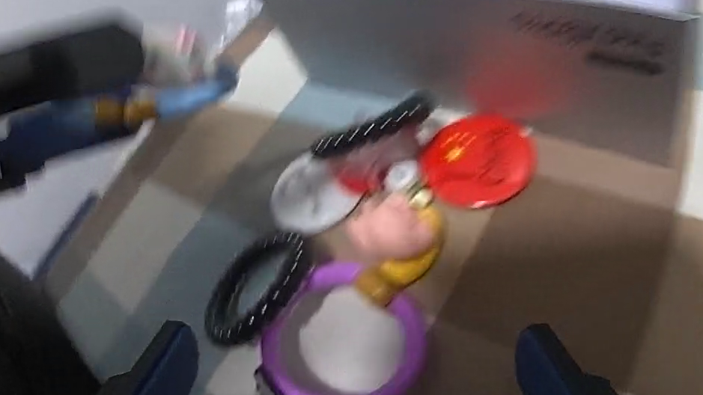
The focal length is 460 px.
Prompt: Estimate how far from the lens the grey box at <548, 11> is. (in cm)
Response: ~10.9 centimetres.

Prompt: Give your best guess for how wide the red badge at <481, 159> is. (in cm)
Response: ~3.9 centimetres.

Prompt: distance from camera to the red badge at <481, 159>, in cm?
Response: ~15.5 centimetres.

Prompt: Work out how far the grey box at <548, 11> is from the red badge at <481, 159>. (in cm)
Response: ~5.9 centimetres.

